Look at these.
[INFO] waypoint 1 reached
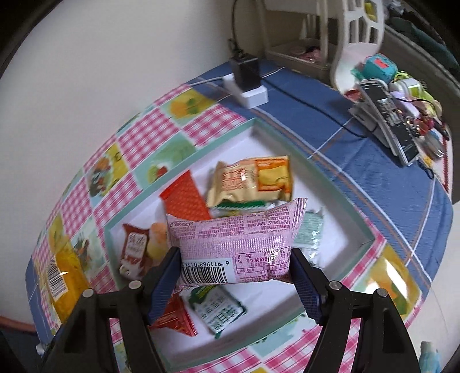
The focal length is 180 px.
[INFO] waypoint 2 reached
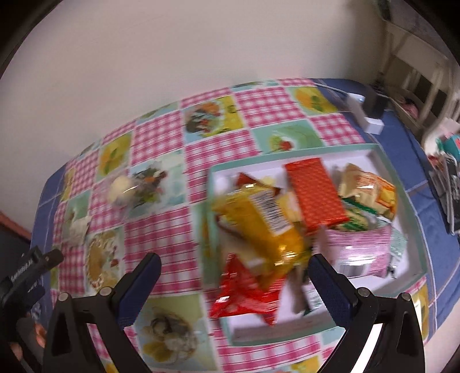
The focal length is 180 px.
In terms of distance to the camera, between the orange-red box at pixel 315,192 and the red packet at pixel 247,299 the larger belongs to the orange-red box.
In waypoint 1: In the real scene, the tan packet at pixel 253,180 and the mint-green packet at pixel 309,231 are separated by 0.080 metres, point to point.
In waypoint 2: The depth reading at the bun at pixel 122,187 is 0.249 metres.
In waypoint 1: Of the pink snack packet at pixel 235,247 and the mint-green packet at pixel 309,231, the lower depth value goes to the pink snack packet.
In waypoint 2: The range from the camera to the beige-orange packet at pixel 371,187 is 0.177 metres.
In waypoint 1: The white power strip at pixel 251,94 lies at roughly 0.270 metres from the camera.
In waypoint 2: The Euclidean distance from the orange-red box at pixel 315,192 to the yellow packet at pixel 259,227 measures 0.100 metres.
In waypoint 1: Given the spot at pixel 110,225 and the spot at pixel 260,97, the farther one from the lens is the spot at pixel 260,97.
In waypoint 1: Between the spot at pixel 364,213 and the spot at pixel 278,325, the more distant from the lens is the spot at pixel 364,213.
